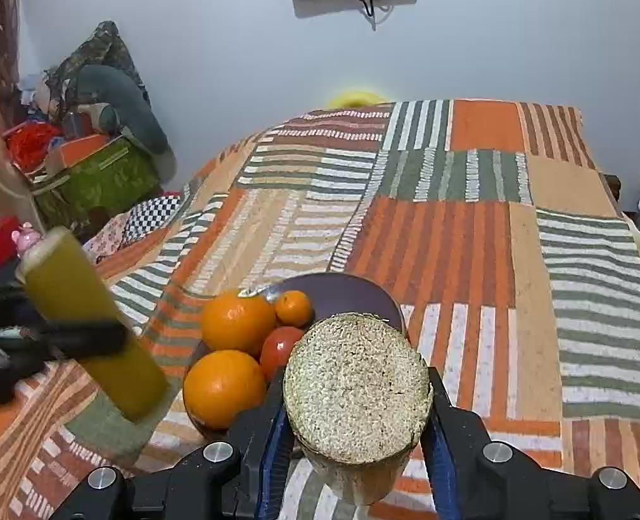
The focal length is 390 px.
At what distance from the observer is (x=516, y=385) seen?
0.24 meters

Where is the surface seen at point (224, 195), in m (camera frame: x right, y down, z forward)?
(-0.141, -0.095, 0.561)

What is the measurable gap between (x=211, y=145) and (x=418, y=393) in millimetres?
1667

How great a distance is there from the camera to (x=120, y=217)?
1086mm

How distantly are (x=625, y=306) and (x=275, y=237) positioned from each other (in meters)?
0.40

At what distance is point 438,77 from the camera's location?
1.18 metres

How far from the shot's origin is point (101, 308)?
165mm

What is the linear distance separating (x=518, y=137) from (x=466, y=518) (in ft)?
1.94

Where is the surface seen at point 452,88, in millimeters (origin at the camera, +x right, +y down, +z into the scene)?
(434, -589, 1185)

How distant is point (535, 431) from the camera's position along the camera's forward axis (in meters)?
0.21

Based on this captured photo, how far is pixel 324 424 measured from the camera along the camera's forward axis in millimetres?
86

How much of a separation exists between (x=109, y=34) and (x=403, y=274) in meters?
1.68

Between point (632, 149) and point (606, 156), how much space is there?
113mm

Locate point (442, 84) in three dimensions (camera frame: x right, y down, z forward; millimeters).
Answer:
(401, -600, 1186)

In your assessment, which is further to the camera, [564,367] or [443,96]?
[443,96]

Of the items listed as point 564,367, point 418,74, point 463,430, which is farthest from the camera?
point 418,74

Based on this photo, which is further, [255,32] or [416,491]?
[255,32]

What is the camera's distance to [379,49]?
1179mm

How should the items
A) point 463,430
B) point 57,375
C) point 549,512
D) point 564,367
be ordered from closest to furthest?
point 549,512 → point 463,430 → point 564,367 → point 57,375

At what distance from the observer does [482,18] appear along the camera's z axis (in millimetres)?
1003

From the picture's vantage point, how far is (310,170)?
56.4cm

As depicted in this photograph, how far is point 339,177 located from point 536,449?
43.6cm

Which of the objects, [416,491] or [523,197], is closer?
[416,491]
